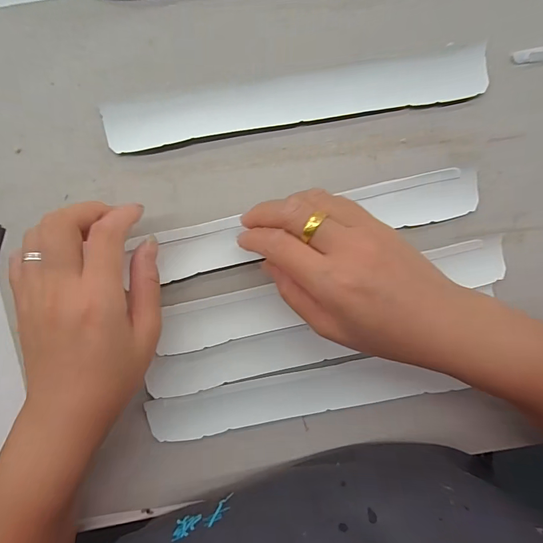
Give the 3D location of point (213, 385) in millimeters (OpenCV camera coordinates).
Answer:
(-44, 83, 261)

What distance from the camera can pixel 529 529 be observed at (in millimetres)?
192

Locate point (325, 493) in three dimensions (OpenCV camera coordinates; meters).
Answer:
(0.029, 0.123, 0.207)

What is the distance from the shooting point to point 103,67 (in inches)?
8.74

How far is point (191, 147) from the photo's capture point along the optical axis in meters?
0.240

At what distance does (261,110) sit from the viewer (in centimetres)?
23.8

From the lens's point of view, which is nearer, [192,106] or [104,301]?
[104,301]

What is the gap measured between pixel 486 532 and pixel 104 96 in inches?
12.84

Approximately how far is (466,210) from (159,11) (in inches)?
9.90

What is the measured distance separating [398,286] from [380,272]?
0.012 m

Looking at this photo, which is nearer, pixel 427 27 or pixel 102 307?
pixel 102 307

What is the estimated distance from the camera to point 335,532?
18.4cm

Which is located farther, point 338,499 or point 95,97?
point 95,97

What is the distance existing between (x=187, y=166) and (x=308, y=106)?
0.092 meters

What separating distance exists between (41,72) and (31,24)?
0.029 m

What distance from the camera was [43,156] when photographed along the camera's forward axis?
22.6 centimetres

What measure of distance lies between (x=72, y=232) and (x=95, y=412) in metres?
0.098

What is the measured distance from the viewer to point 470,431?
0.289m

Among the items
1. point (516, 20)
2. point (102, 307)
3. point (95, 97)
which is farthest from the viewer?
point (516, 20)

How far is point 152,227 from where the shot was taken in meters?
0.241

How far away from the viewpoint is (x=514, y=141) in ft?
0.862

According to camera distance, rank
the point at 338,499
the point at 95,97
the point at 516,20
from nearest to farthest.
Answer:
the point at 338,499 < the point at 95,97 < the point at 516,20

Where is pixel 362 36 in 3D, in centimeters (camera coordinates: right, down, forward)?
(5.9, -15.8, 23.8)
